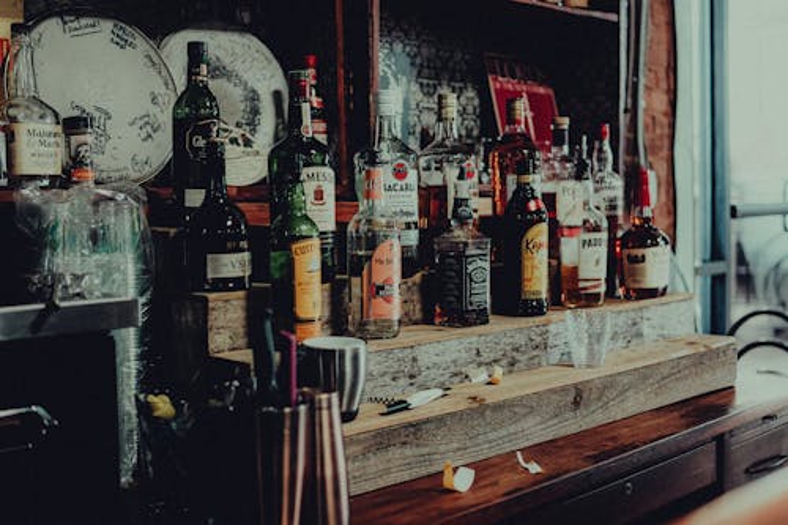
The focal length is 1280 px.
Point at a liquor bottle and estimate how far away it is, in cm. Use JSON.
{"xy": [304, 171], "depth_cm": 200.0}
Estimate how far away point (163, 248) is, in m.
2.00
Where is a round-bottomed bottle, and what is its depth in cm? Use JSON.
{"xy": [374, 262], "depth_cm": 195.7}
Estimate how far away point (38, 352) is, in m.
1.59
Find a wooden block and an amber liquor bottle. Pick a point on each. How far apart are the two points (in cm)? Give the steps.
Wooden block: pixel (530, 409), depth ≈ 198.1 cm
Amber liquor bottle: pixel (525, 245), depth ≈ 217.3 cm
Offset across the image ≈ 25.7 cm
Depth offset = 217.3 - 198.1 = 19.2 cm
Straight-line distance = √(offset across the image² + depth offset²) = √(25.7² + 19.2²) = 32.1 cm
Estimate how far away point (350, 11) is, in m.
2.22
